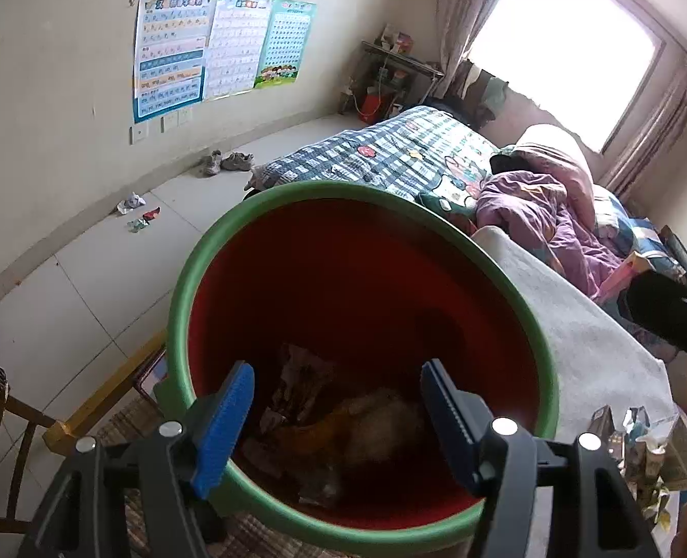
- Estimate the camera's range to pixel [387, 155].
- 116.4 centimeters.
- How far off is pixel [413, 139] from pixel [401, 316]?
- 133.7 centimeters.
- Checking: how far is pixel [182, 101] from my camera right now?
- 116.2 centimeters.
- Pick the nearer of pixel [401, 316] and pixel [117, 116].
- Pixel [401, 316].
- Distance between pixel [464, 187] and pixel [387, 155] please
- 36.2 centimeters.
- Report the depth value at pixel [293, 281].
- 27.5 centimeters.
